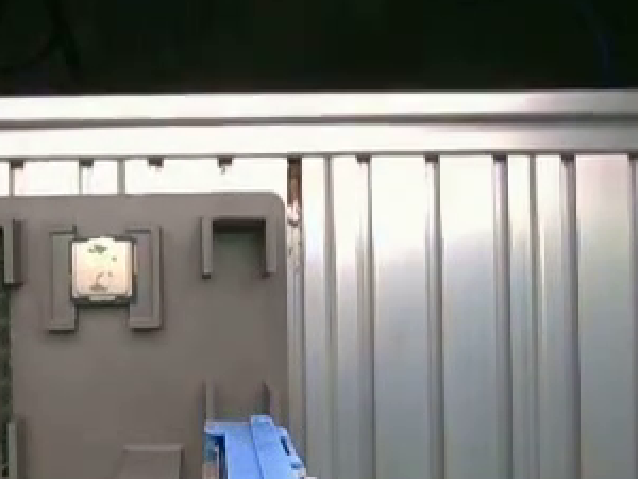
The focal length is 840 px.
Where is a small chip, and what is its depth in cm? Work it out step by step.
Pixel: (103, 260)
Endpoints: (103, 239), (103, 303)
Apparent size = 303 - 239 = 64 px
True size ≈ 3.5 cm
Depth = focal length * true size / apparent size = 840 * 3.5 / 64 = 45.9 cm
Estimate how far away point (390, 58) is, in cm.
130.4
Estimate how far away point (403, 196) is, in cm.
48.1
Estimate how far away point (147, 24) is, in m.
1.296
